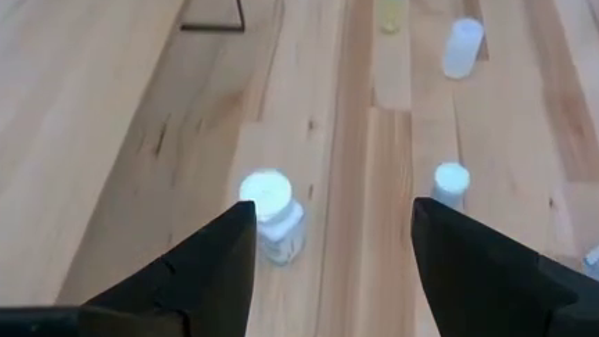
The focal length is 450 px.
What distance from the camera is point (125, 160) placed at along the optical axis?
283 mm

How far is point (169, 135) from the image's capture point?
46.6cm

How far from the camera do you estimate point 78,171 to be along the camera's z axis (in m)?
0.269

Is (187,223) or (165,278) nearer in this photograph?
(165,278)

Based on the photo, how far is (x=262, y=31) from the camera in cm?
54.4

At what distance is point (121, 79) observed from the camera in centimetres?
30.9

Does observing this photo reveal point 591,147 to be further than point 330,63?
No

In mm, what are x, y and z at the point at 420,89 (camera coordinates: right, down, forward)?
(130, -85, 482)

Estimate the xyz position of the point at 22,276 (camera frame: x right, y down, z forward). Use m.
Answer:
(-0.146, 0.057, 0.235)

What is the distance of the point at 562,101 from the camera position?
46.3 cm

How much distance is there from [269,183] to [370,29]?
11.46 inches

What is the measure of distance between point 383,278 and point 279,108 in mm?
205

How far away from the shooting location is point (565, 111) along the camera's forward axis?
0.457 meters

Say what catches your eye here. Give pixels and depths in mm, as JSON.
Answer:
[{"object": "white bottle", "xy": [272, 211], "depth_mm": 322}]

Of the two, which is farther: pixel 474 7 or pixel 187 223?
pixel 474 7

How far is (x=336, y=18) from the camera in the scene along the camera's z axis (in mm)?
549

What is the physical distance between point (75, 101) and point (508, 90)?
0.414m

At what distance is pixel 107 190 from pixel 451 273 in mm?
231
